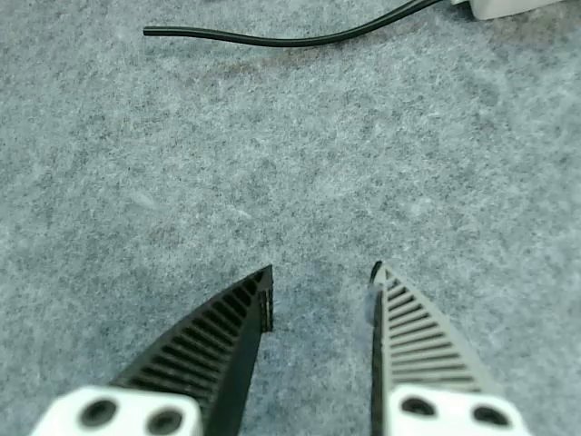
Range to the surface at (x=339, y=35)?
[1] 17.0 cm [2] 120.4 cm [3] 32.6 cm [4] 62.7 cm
[1] 17.0 cm
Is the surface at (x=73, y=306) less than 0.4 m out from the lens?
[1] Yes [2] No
[1] Yes
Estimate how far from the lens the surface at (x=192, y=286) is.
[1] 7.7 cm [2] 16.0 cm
[2] 16.0 cm
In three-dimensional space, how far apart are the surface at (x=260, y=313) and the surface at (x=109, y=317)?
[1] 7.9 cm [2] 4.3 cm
[1] 7.9 cm
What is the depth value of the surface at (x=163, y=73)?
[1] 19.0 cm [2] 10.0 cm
[1] 19.0 cm
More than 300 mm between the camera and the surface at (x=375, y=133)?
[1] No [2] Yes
[1] No
